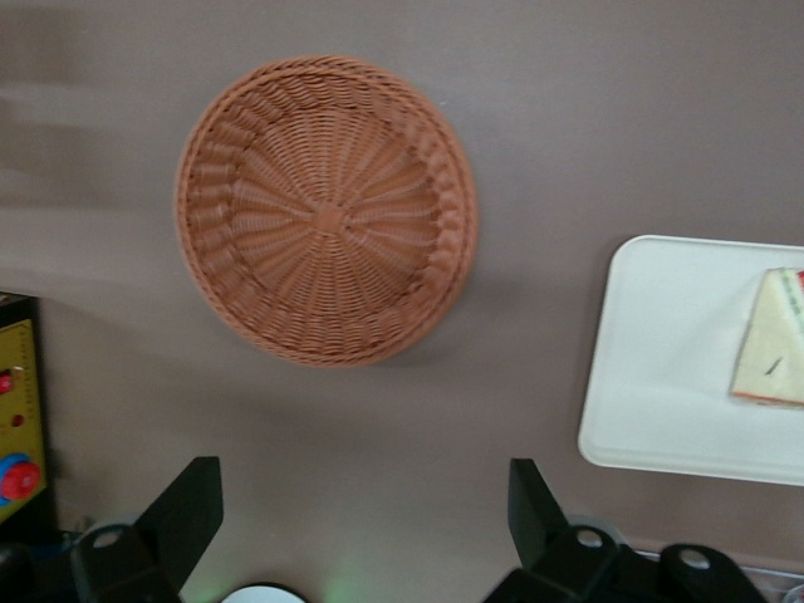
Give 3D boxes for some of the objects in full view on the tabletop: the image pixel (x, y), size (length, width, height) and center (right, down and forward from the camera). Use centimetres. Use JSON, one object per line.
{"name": "brown wicker basket", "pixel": [327, 207], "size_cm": [28.2, 27.9, 6.1], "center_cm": [-7.1, -8.1, 48.9]}

